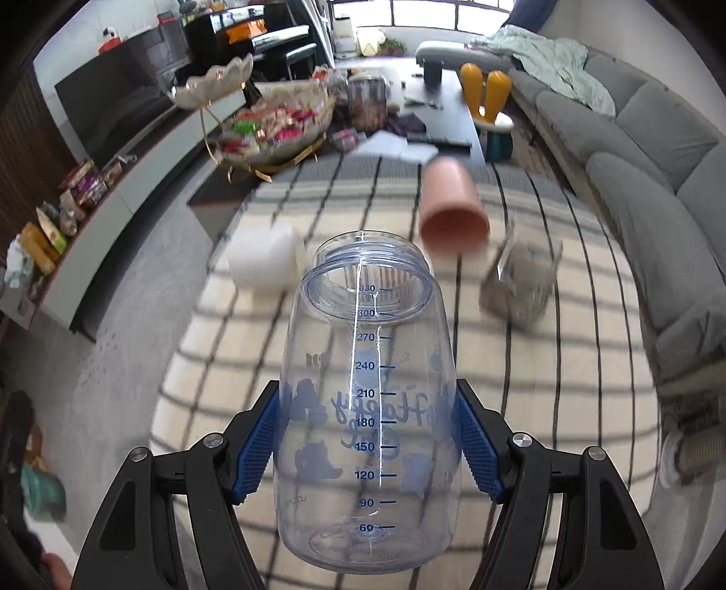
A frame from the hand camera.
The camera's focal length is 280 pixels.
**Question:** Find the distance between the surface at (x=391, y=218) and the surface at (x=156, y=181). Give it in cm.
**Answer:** 151.3 cm

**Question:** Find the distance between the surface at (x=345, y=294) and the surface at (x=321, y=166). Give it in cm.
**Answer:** 36.7 cm

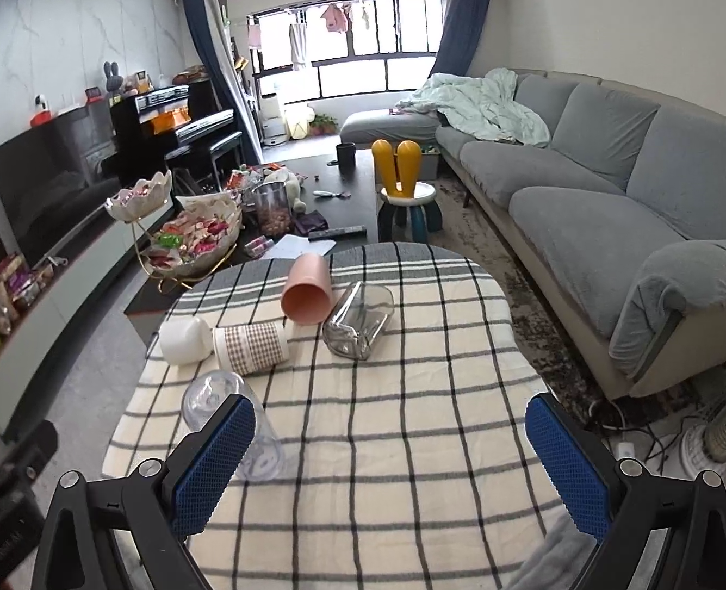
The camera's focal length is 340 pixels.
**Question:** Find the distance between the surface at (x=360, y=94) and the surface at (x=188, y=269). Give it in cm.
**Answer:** 437.8 cm

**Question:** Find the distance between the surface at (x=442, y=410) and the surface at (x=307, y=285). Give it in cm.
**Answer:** 25.3 cm

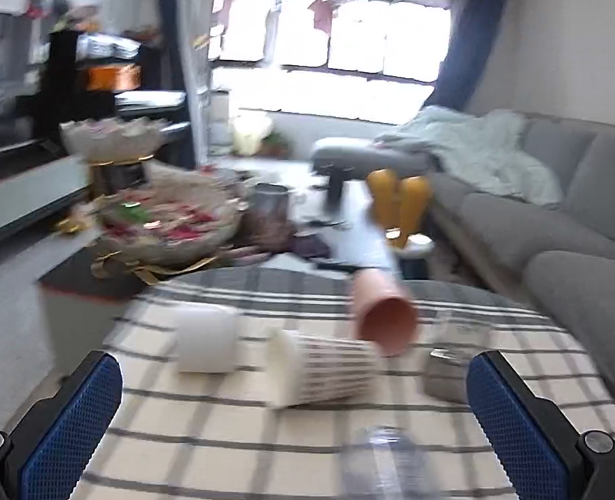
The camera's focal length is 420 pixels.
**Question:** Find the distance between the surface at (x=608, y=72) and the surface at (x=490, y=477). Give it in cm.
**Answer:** 253.6 cm

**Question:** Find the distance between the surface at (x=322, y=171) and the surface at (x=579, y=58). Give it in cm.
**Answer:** 191.9 cm

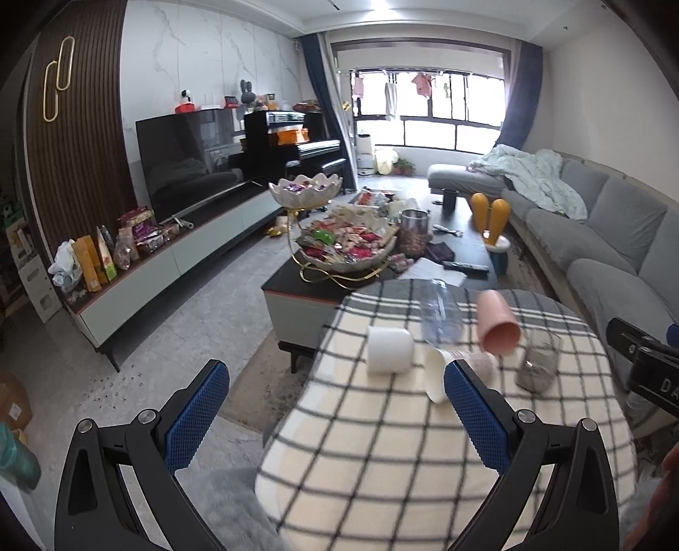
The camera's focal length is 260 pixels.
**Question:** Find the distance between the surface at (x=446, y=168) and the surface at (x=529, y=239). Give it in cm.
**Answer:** 134.0 cm

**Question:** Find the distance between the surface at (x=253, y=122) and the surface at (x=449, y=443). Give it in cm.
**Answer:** 250.8 cm

